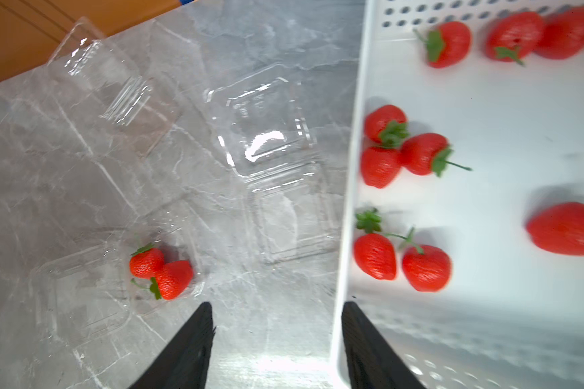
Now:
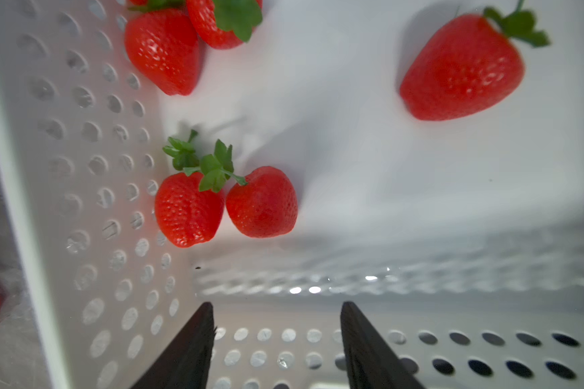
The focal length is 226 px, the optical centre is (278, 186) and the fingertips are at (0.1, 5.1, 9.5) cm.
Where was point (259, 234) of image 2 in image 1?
[421, 287]
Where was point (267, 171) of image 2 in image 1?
[437, 250]
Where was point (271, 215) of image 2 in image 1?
[435, 278]
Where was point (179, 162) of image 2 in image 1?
[362, 224]
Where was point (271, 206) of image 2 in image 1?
[437, 272]
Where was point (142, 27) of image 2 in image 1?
[383, 156]
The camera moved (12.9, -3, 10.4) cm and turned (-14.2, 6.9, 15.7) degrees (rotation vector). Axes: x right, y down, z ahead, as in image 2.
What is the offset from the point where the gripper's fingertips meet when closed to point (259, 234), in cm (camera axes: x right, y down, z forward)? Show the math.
In image 1: (421, 287)
Lens distortion: small
With the camera's turn undone = (421, 287) rotated by (14.2, -6.9, -15.7) degrees = (391, 189)
Disparity in x = 391 - 259 = 132 px
Pixels from centre = 391 - 278 = 113 px
Depth = (focal length * move right - pixels from centre * move ahead) / disparity = (226 * 12.9 - 113 * 10.4) / 132 = (2915.4 - 1175.2) / 132 = 1740.2 / 132 = 13.2 cm
Right of the camera ~ -1.1 cm
Down from the camera ~ 2.6 cm
Offset = (right, down, depth) - fingertips = (-1.1, 2.6, 13.2) - (0.1, 5.1, 9.5) = (-1.2, -2.5, 3.7) cm
Would the fingertips close on that exact spot? no
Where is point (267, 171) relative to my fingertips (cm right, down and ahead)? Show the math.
In image 1: (437, 250)
Lens distortion: small
With the camera's turn undone = (437, 250) rotated by (14.2, -6.9, -15.7) degrees = (400, 153)
Disparity in x = 400 - 267 = 133 px
Pixels from centre = 400 - 278 = 122 px
Depth = (focal length * move right - pixels from centre * move ahead) / disparity = (226 * 12.9 - 122 * 10.4) / 133 = (2915.4 - 1268.8) / 133 = 1646.6 / 133 = 12.4 cm
Right of the camera = (x - centre x) * depth / focal length = (267 - 278) * 12.4 / 226 = -0.6 cm
Down from the camera = (y - centre y) * depth / focal length = (171 - 186) * 12.4 / 226 = -0.8 cm
Offset = (right, down, depth) - fingertips = (-0.6, -0.8, 12.4) - (0.1, 5.1, 9.5) = (-0.7, -5.9, 2.9) cm
Would the fingertips close on that exact spot? no
